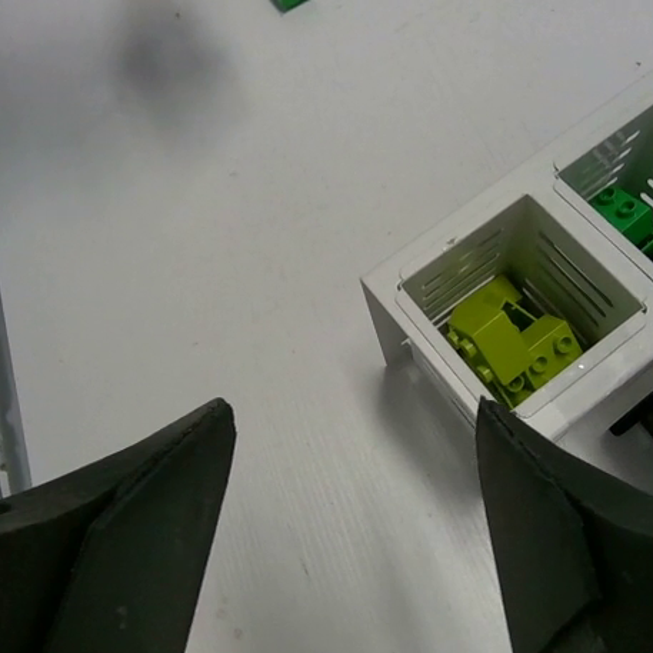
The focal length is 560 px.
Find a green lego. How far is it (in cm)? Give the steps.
Position in the image: (626, 213)
Endpoints: (604, 190), (651, 236)
Span in pixels = √((651 - 604)² + (236 - 190)²) = 66 px
Physical span ≈ 3.7 cm
Depth = focal length · physical span / span in pixels = 560 · 3.7 / 66 = 31.4 cm
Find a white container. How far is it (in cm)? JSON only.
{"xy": [530, 229], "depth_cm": 27.7}
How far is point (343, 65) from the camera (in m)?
0.472
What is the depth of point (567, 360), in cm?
28.4
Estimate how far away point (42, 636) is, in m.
0.068
